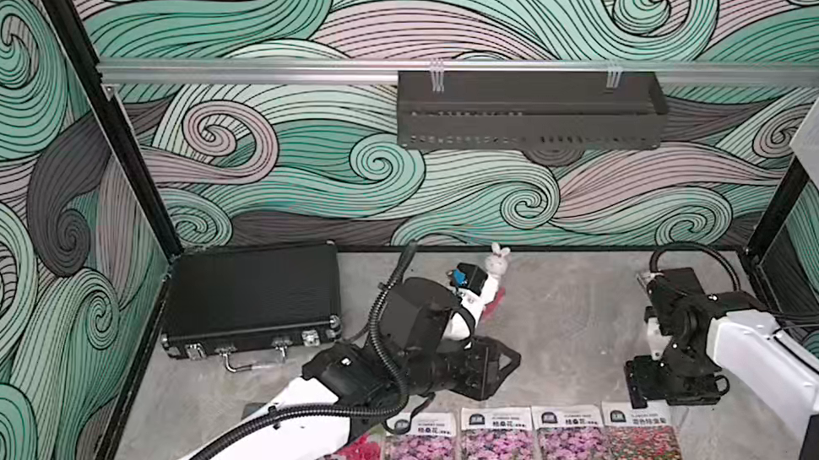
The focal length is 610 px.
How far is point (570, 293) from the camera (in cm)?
116.7
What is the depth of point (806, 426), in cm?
50.0
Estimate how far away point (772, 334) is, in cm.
60.8
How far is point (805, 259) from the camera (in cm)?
113.1
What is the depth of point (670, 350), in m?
0.761
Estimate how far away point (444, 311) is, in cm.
59.7
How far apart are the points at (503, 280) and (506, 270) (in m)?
0.021
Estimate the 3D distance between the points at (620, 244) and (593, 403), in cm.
40.7
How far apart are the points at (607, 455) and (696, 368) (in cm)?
26.1
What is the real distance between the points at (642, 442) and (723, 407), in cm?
15.9
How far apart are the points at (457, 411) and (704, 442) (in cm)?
39.1
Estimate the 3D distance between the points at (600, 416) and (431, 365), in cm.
45.2
